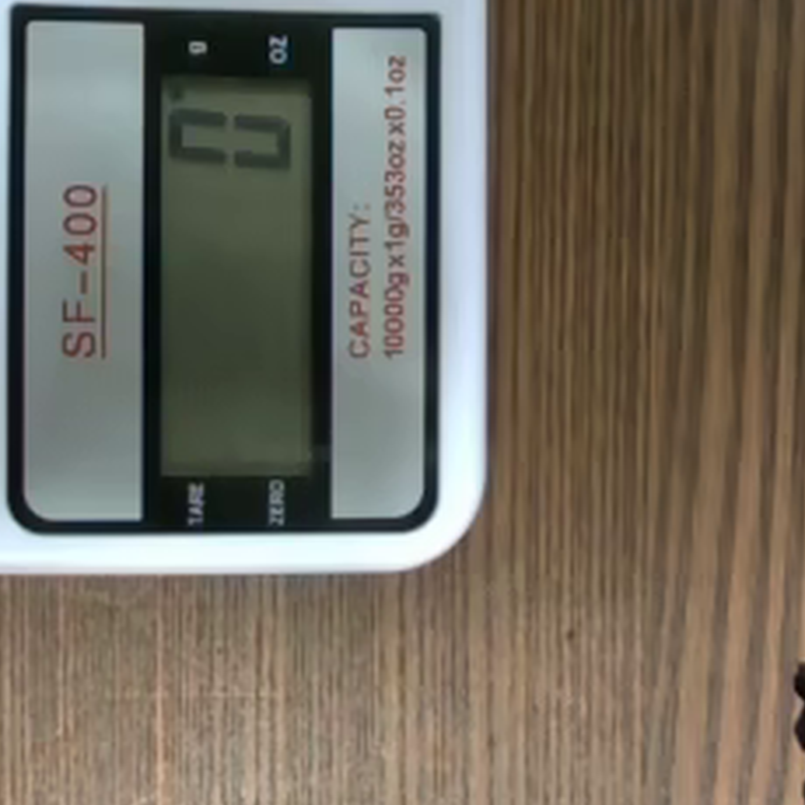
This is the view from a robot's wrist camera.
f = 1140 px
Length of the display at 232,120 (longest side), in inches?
2.0 inches
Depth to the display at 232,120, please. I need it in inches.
5.8 inches
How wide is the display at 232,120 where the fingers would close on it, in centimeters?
2.0 centimeters
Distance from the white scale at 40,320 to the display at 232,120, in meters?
0.036 meters
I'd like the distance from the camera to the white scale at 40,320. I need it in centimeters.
14.6 centimeters
